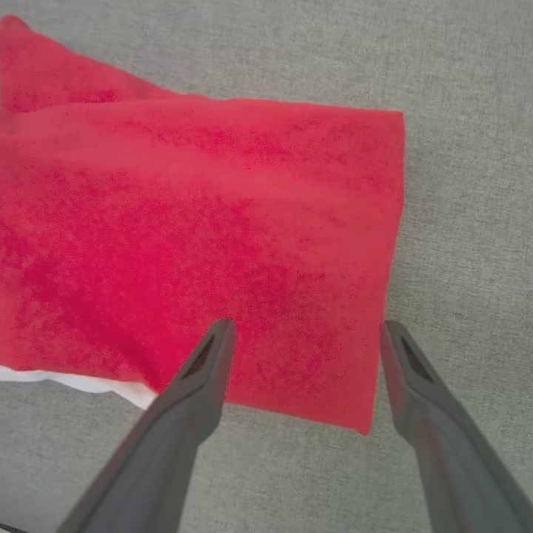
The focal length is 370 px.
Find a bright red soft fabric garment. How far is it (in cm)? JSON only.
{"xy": [115, 219], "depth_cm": 14.9}
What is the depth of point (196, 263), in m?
0.148
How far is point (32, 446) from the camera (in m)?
0.179
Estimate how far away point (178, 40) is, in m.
0.188
